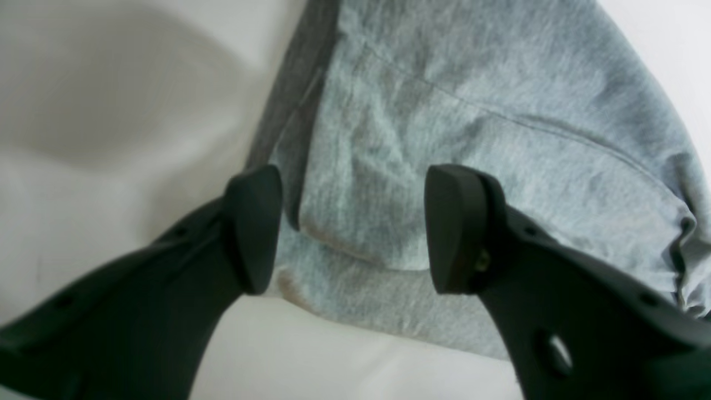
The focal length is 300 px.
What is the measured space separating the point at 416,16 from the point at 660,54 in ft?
0.629

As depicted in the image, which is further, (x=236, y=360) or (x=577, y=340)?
(x=236, y=360)

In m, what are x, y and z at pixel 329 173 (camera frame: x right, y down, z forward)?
(-0.017, -0.016, 0.160)

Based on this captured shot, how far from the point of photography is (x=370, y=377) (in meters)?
0.201

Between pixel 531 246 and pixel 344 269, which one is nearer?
pixel 531 246

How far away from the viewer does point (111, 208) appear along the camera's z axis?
13.6 centimetres

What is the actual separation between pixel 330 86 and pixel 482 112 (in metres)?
0.092

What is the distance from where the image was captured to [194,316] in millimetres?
73

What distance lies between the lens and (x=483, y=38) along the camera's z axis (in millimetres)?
169

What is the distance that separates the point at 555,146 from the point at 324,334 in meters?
0.192

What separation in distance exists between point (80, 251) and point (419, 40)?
0.195 meters

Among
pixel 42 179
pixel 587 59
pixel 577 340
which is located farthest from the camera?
pixel 587 59

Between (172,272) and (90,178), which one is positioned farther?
(90,178)

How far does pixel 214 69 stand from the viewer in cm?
13.6

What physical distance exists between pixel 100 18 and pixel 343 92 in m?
0.104

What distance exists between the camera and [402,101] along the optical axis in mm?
164

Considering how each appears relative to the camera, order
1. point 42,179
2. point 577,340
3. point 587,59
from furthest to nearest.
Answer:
point 587,59, point 42,179, point 577,340

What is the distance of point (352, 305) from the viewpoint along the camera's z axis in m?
0.182

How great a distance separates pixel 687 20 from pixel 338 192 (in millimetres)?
282

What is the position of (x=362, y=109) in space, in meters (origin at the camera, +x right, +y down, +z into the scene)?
(0.001, -0.049, 0.158)

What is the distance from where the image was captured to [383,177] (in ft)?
0.557

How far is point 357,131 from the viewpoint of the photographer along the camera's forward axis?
16.0 cm

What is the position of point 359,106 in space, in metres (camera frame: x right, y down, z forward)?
(-0.001, -0.050, 0.157)
